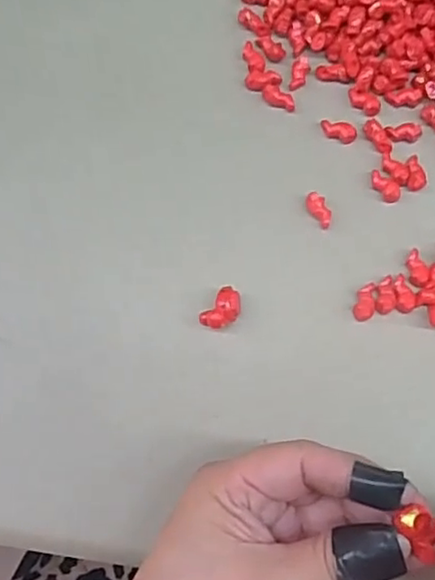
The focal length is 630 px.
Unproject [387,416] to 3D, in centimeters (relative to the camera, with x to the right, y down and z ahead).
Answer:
(7.8, 5.8, 28.3)

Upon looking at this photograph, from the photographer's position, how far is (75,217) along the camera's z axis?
0.315 meters

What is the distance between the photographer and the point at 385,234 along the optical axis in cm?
30.6

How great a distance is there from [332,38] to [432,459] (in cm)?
21.5

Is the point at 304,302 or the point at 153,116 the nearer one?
the point at 304,302

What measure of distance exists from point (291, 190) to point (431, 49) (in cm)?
10.4

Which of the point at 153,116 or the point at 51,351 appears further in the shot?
the point at 153,116

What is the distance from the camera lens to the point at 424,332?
0.295m

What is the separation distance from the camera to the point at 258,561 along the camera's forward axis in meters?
0.211

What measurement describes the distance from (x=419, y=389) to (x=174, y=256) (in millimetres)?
132

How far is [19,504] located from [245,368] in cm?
11.5

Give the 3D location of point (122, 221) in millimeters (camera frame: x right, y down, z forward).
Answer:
(-48, -34, 315)

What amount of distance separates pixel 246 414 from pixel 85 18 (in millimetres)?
233

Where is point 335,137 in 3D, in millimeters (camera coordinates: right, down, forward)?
(60, -77, 319)

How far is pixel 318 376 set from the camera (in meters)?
0.286

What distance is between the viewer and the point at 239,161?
1.053 feet

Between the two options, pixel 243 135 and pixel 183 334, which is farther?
pixel 243 135

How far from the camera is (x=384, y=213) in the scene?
31.0cm

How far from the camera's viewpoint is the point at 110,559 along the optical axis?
0.864ft

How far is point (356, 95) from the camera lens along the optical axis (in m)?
0.323
